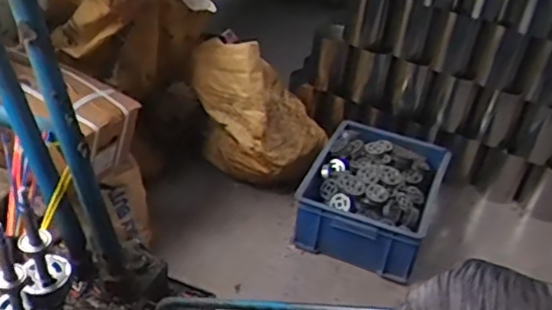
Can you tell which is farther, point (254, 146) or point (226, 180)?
point (226, 180)

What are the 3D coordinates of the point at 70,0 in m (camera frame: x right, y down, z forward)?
(-0.459, -0.344, 1.292)

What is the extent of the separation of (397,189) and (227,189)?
1.489 ft

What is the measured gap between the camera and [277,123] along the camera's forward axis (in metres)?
1.591

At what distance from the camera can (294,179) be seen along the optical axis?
62.94 inches

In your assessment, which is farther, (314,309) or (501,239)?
(501,239)

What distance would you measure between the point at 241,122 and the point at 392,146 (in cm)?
44.5

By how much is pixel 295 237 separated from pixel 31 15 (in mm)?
966

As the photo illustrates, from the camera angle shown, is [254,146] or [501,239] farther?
[501,239]

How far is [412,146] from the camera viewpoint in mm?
1624

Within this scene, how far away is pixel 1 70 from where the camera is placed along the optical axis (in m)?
0.611

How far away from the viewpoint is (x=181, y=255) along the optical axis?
4.368 feet

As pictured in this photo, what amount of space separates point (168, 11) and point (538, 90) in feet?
3.150

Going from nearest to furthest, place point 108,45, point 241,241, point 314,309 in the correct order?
point 314,309 < point 108,45 < point 241,241

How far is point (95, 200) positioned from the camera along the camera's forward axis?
66.7 centimetres

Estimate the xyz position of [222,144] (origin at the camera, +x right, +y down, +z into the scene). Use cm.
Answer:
(-13.8, -2.7, 150.1)

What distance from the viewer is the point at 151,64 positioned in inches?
53.53

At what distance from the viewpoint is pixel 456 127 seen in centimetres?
174.3

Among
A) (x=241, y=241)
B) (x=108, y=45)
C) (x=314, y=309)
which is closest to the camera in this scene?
(x=314, y=309)

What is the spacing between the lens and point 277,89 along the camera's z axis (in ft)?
5.617

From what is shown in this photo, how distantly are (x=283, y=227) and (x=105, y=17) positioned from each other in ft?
2.175

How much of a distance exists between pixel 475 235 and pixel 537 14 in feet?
2.009

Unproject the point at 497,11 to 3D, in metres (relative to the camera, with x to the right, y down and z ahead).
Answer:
(0.600, -0.388, 1.566)
